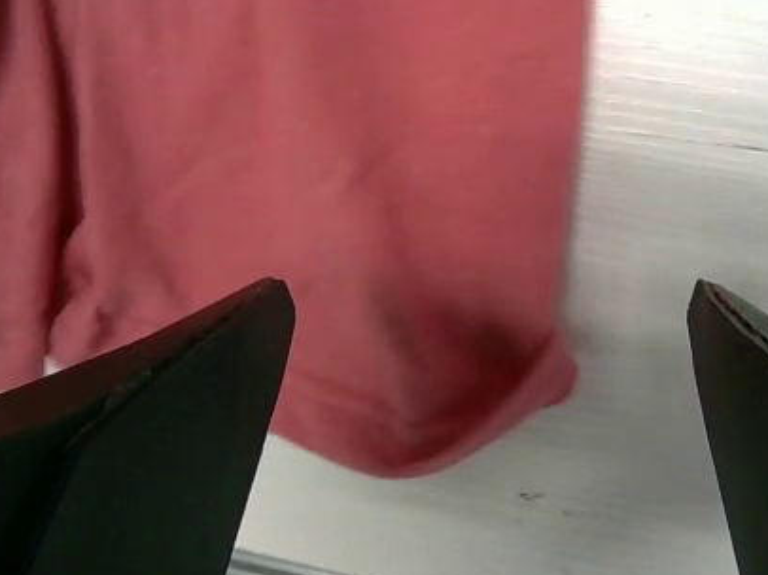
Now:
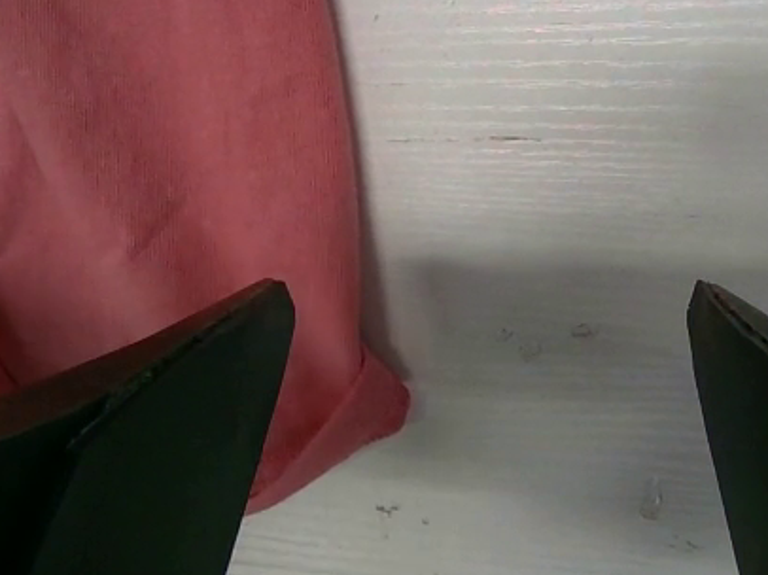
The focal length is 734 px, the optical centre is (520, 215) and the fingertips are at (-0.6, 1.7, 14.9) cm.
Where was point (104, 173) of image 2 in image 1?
[339, 101]
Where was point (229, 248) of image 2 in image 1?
[440, 197]
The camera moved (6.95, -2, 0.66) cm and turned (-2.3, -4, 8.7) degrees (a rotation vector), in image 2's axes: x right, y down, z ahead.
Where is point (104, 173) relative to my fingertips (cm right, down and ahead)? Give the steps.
In image 1: (339, 101)
Lens distortion: small
Without the rotation = (339, 101) rotated by (2.3, 4, -8.7) degrees = (374, 97)
Disparity in x = 374 − 104 = 270 px
Pixels from centre = 374 − 520 = -146 px
Depth = (focal length × move right − pixels from centre × move ahead) / disparity = (734 × 6.95 − (-146) × 0.66) / 270 = (5101.3 − (-96.36)) / 270 = 5197.66 / 270 = 19.3 cm
Right of the camera ≈ -11.1 cm
Down from the camera ≈ -1.1 cm
From the fingertips = (right, down, depth) − fingertips = (-11.1, -1.1, 19.3) − (-0.6, 1.7, 14.9) = (-10.5, -2.8, 4.4) cm
If I closed now, would that point be between the fingertips? no
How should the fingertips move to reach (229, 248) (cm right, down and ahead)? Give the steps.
In image 1: (440, 197)
Lens distortion: small
Without the rotation = (440, 197) rotated by (2.3, 4, -8.7) degrees = (487, 176)
Disparity in x = 487 − 229 = 258 px
Pixels from centre = 487 − 520 = -33 px
Depth = (focal length × move right − pixels from centre × move ahead) / disparity = (734 × 6.95 − (-33) × 0.66) / 258 = (5101.3 − (-21.78)) / 258 = 5123.08 / 258 = 19.9 cm
Right of the camera = (x − centre x) × depth / focal length = (229 − 520) × 19.9 / 734 = -7.9 cm
Down from the camera = (y − centre y) × depth / focal length = (248 − 215) × 19.9 / 734 = 0.9 cm
From the fingertips = (right, down, depth) − fingertips = (-7.9, 0.9, 19.9) − (-0.6, 1.7, 14.9) = (-7.3, -0.8, 5.0) cm
If I closed now, would that point be between the fingertips? no
